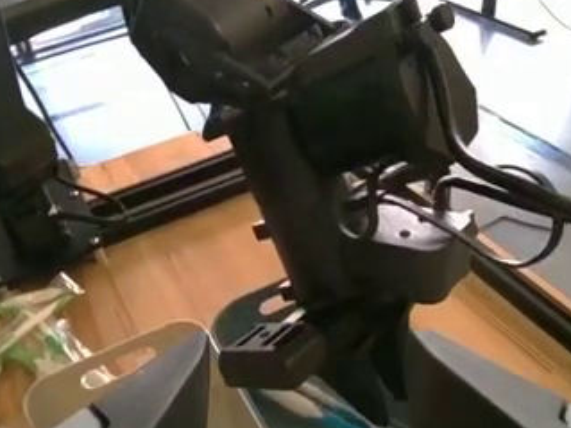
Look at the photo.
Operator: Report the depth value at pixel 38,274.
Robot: 59.4 cm
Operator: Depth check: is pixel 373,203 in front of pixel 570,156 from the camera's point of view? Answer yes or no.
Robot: yes
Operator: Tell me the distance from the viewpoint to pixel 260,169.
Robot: 30.9 cm
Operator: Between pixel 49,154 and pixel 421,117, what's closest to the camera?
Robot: pixel 421,117
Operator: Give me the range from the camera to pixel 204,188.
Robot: 68.6 cm
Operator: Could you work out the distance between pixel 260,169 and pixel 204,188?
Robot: 38.7 cm
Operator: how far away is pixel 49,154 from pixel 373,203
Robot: 38.6 cm
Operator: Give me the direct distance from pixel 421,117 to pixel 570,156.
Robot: 209.9 cm
